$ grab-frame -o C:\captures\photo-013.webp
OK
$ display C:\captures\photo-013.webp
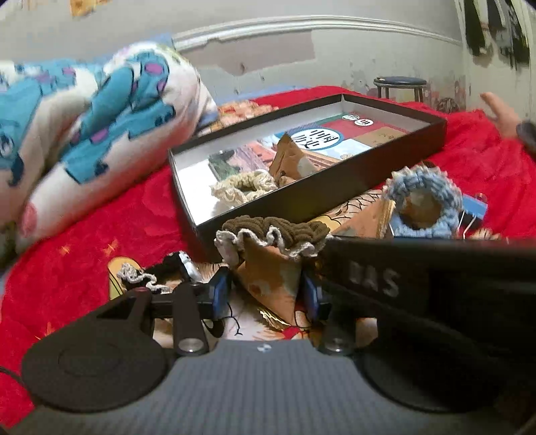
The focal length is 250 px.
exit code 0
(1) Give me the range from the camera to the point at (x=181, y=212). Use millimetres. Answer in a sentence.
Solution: I'd estimate 257 mm.
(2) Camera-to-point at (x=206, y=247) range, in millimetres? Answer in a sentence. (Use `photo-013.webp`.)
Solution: Its depth is about 174 mm.
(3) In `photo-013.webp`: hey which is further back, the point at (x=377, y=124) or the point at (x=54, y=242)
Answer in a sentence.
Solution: The point at (x=377, y=124), it's more distant.
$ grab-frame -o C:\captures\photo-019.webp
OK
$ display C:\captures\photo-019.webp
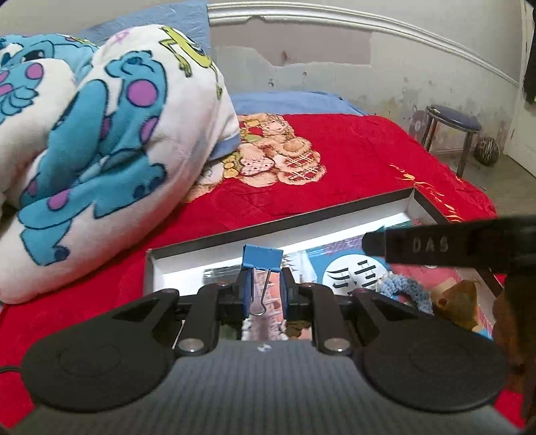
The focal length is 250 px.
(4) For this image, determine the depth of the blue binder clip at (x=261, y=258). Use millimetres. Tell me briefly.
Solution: About 155 mm from the camera.
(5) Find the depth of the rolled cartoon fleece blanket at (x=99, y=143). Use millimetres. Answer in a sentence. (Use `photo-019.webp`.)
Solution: The depth is 203 mm.
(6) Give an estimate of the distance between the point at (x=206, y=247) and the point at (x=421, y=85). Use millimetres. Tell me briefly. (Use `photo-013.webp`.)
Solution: 1309 mm or so.
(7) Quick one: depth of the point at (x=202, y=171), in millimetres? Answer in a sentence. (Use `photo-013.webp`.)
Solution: Its depth is about 324 mm.
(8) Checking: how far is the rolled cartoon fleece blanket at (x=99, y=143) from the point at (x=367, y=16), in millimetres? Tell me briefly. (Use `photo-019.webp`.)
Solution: About 1185 mm, straight-line.
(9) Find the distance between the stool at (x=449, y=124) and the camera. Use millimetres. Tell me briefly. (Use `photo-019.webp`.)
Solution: Estimated at 801 mm.
